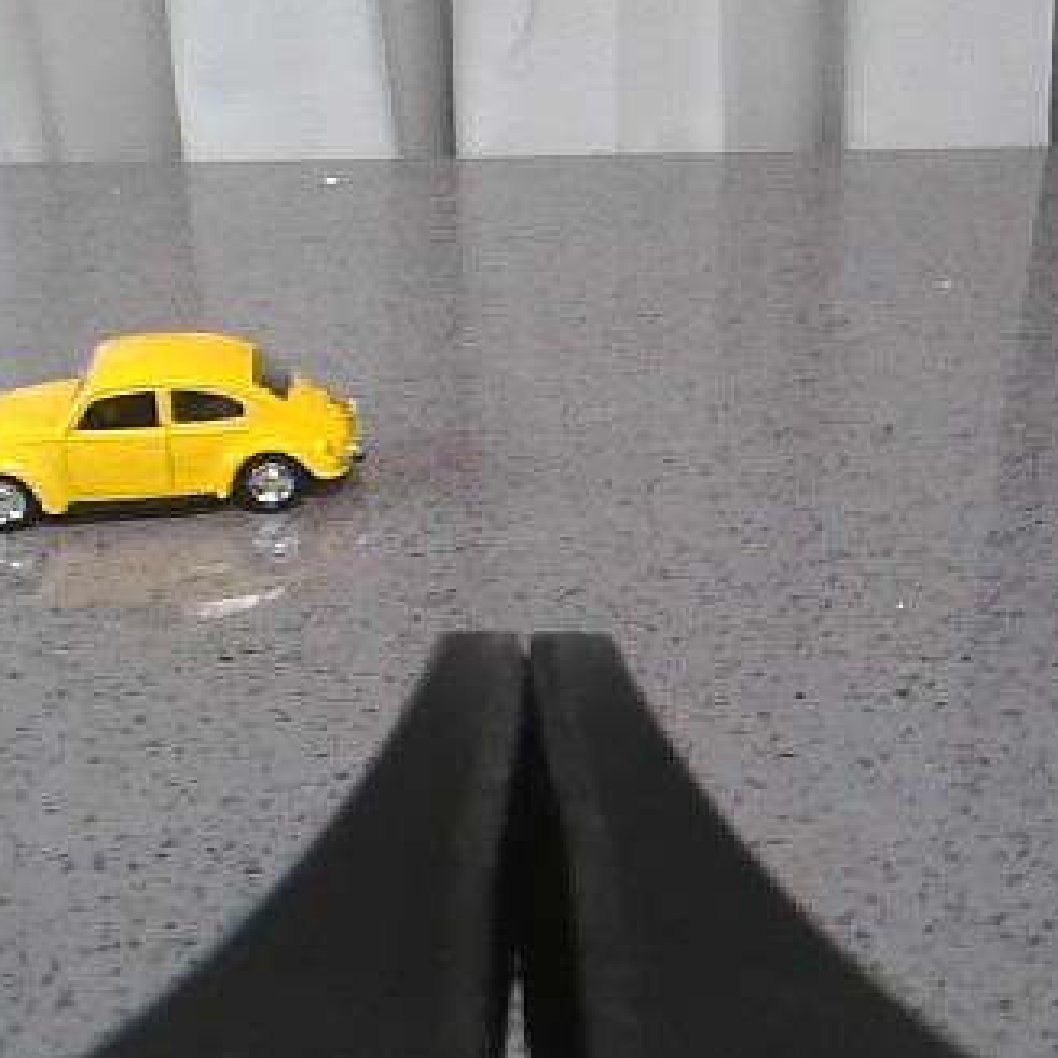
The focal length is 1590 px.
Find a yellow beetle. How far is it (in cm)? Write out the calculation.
Location: (179, 415)
Endpoints: (137, 334), (149, 499)
Apparent span = √((149 − 137)² + (499 − 334)²) = 165 px
Physical span ≈ 4.6 cm
Distance from the camera = focal length × physical span / apparent span = 1590 × 4.6 / 165 = 44.3 cm
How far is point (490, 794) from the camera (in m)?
0.09
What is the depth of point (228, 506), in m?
0.43
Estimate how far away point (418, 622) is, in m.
0.37
